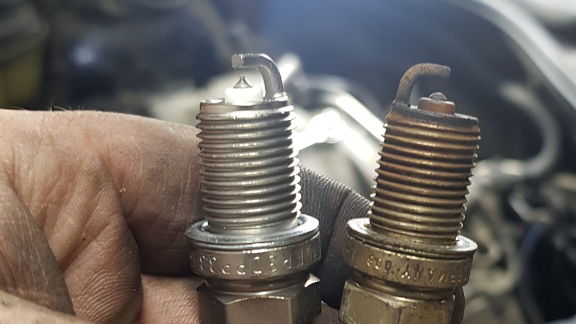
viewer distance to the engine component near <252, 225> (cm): 14.8
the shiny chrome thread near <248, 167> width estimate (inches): 0.6
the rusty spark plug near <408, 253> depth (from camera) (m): 0.142
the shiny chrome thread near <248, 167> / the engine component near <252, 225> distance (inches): 0.3
